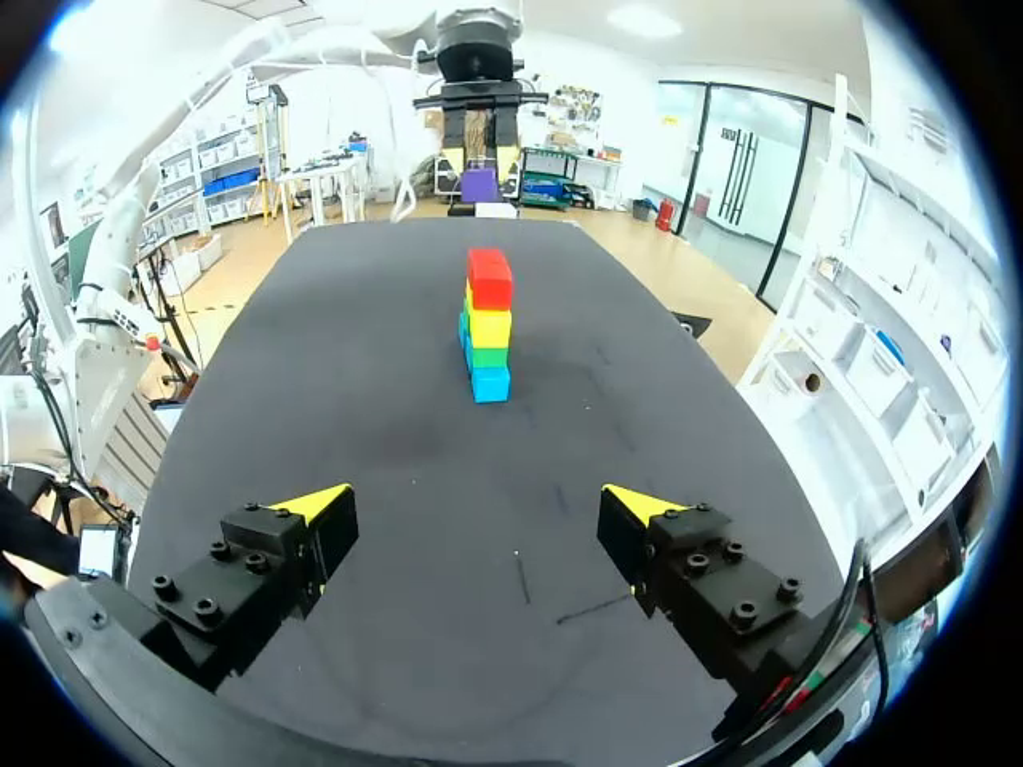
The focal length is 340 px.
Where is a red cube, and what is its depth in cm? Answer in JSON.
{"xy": [491, 283], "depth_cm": 25.8}
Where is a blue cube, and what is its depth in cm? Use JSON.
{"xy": [491, 382], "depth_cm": 30.5}
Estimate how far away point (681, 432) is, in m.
0.301
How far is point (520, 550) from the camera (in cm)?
21.3
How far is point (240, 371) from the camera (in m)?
0.320
